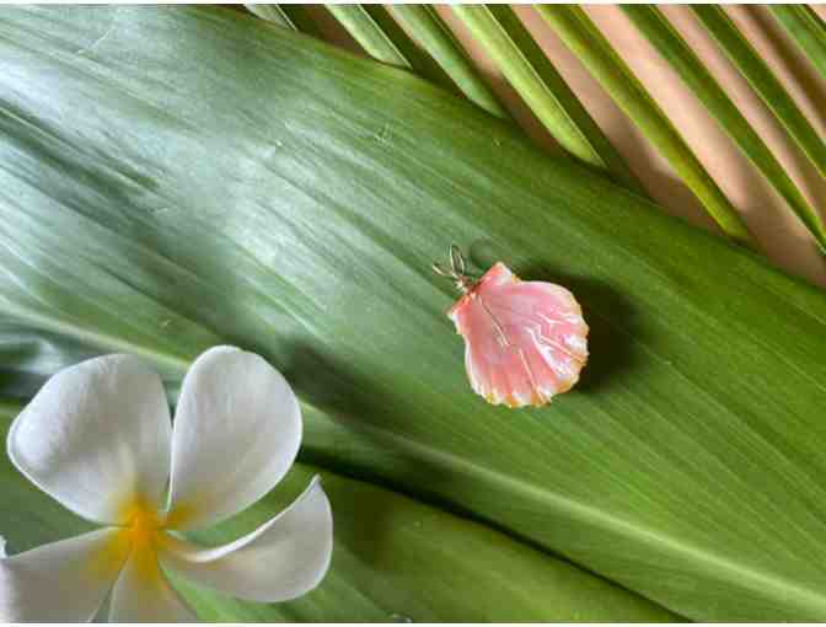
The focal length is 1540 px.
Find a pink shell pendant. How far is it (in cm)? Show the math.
Position in the image: (516, 335)
Edges: (450, 251), (566, 391)
Apparent size = √((566 - 450)² + (391 - 251)²) = 182 px
True size ≈ 3.5 cm
Distance = focal length × true size / apparent size = 1540 × 3.5 / 182 = 29.6 cm
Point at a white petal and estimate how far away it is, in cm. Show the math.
Position in the image: (230, 437)
Edges: (200, 525), (257, 355)
Apparent size = √((257 - 200)² + (525 - 355)²) = 179 px
True size ≈ 3.4 cm
Distance = focal length × true size / apparent size = 1540 × 3.4 / 179 = 29.3 cm
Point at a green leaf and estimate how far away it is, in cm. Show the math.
Position in the image: (642, 111)
Edges: (553, 5), (752, 244)
Apparent size = √((752 - 553)² + (244 - 5)²) = 311 px
True size ≈ 6.3 cm
Distance = focal length × true size / apparent size = 1540 × 6.3 / 311 = 31.2 cm
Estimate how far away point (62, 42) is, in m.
0.311
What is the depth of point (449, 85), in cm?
31.6
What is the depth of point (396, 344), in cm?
30.6
